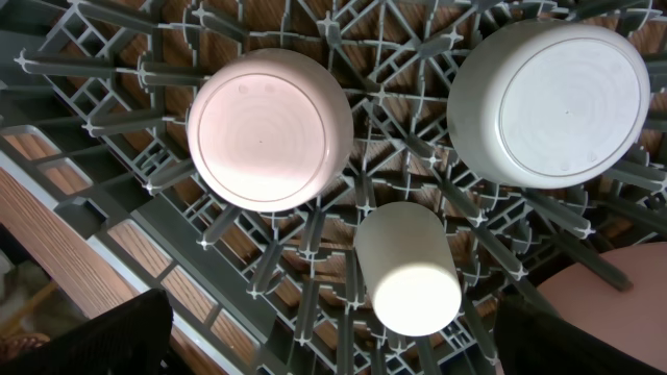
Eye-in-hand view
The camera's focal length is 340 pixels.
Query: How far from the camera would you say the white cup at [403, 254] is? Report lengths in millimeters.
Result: ~216 millimeters
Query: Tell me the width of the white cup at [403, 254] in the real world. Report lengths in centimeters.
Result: ~5.9 centimeters
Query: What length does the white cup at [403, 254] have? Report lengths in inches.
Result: ~3.9 inches
